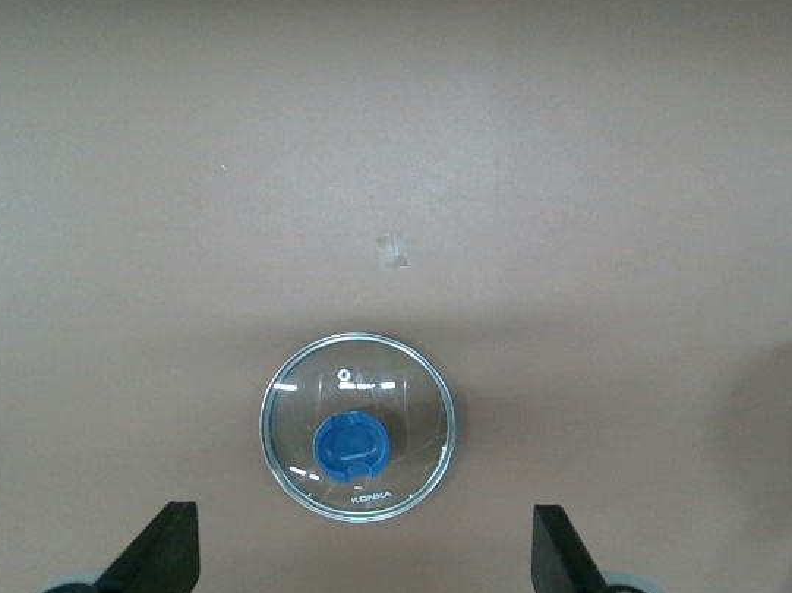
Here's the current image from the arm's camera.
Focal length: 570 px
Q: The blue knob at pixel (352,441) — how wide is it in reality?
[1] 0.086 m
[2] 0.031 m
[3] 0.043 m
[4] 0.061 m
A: 4
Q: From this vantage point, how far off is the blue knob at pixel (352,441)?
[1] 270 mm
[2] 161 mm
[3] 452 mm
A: 3
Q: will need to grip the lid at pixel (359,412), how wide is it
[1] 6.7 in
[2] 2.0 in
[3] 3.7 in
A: 1
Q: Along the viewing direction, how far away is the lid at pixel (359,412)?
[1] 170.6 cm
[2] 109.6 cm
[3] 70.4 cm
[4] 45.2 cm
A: 4
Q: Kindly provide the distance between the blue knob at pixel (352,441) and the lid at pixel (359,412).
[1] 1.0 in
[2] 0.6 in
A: 1
